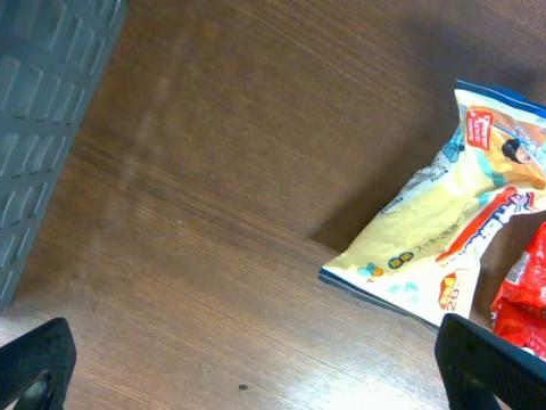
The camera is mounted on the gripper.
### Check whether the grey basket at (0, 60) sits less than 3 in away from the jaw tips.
No.

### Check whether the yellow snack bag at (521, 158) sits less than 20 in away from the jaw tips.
Yes.

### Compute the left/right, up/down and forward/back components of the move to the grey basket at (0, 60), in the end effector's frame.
Left 4.3 in; up 2.3 in; forward 3.9 in.

